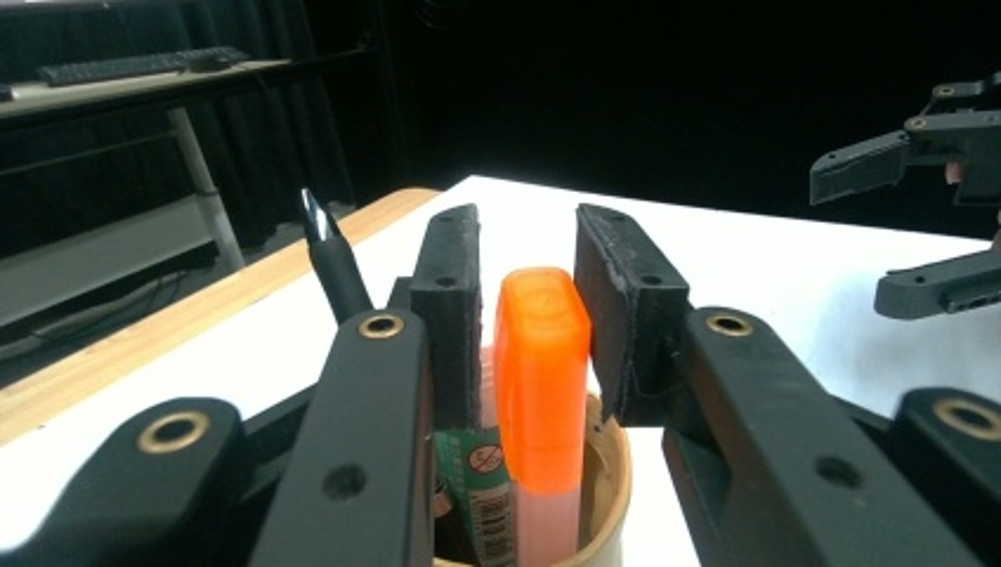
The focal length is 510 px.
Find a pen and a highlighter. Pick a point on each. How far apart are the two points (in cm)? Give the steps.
Pen: pixel (331, 256), depth: about 14.2 cm
Highlighter: pixel (544, 324), depth: about 9.7 cm
Difference in the image plane: about 5.7 cm
Depth difference = 14.2 - 9.7 = 4.5 cm
Distance = sqrt(difference in the image plane^2 + depth difference^2) = sqrt(5.7^2 + 4.5^2) = 7.3 cm
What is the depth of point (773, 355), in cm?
6.9
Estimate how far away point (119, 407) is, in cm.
27.3
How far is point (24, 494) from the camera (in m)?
0.227
